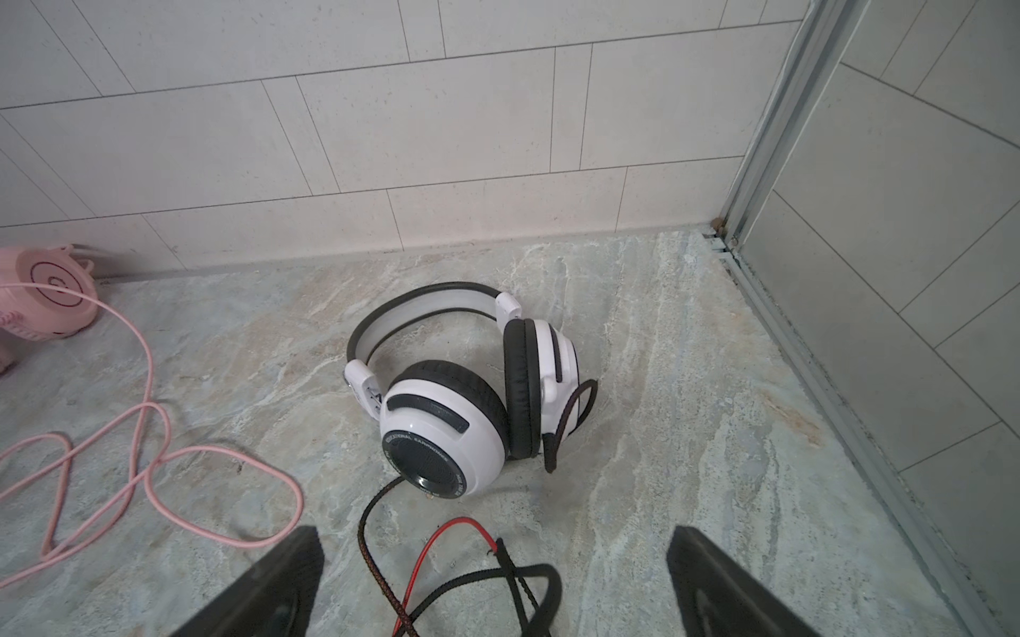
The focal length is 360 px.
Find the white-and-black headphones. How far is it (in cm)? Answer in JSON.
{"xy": [451, 432], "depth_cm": 22.8}
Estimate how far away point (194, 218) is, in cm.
48.8
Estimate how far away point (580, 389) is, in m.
0.23
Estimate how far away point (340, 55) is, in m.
0.37
